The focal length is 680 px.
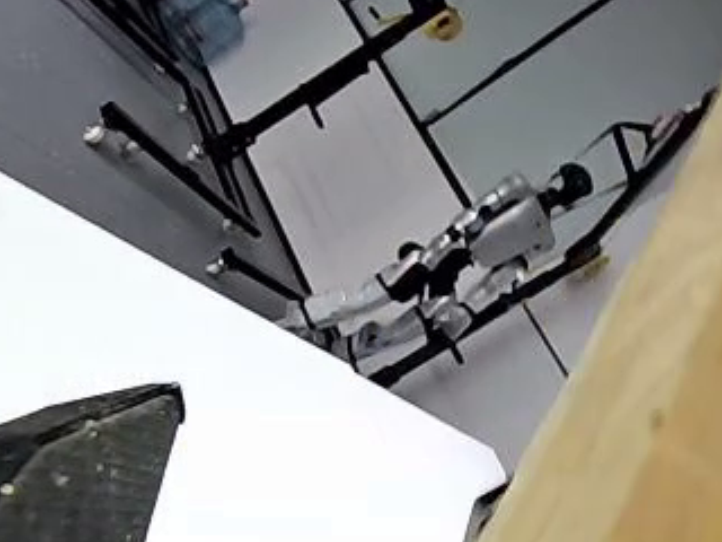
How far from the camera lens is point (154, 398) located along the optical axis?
0.092 meters

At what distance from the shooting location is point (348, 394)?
0.824 m

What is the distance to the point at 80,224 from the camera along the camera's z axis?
52.9 centimetres

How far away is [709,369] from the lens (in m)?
0.056

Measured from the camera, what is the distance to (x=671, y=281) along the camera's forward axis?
0.061 m

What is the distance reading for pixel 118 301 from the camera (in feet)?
1.669

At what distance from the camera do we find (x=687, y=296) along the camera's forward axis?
0.059 m
